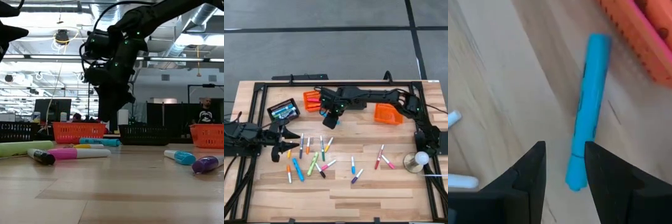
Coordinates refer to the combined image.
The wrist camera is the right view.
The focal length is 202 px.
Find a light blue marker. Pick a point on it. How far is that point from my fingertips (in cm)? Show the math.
Where the fingertips would meet: at (565, 146), depth ≈ 10.9 cm
Light blue marker: at (588, 111), depth ≈ 15.1 cm
Ahead = object depth - fingertip depth = 15.1 - 10.9 = 4.2 cm
Right of the fingertips ≈ 2.1 cm
Down from the fingertips ≈ -2.0 cm
Total distance = √(ahead² + right² + down²) = √(4.2² + 2.1² + (-2.0)²) = 5.1 cm
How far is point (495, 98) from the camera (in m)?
0.18
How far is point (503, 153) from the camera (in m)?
0.18
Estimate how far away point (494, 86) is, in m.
0.18
